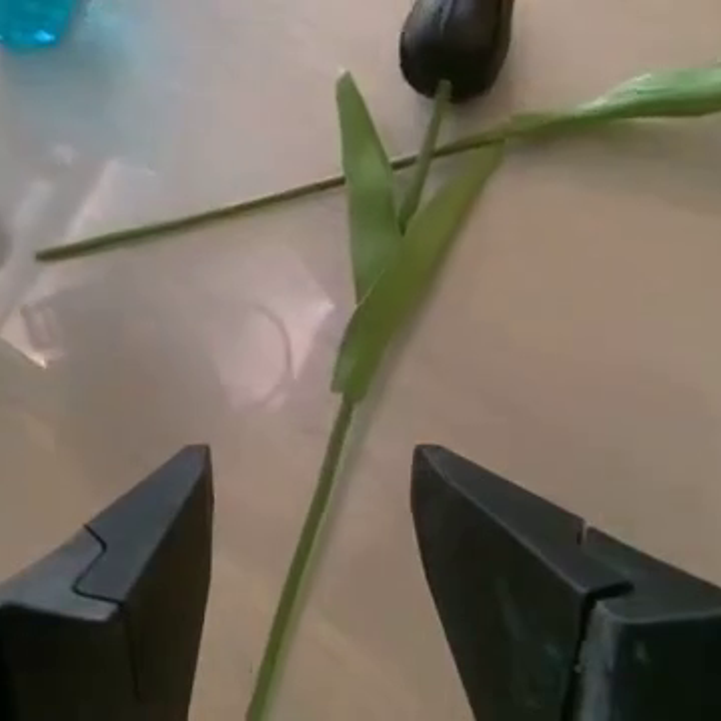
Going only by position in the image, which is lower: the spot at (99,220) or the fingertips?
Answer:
the fingertips
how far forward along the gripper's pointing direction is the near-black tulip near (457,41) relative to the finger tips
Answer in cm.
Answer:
13.2
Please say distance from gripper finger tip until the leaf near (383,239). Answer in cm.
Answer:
11.9
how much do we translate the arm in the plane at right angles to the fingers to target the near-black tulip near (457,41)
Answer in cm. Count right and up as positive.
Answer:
[5.0, 7.9]
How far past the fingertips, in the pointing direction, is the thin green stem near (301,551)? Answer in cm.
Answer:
8.1
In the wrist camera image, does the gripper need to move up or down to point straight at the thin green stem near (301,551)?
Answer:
down
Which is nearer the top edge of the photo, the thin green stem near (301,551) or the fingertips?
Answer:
the fingertips
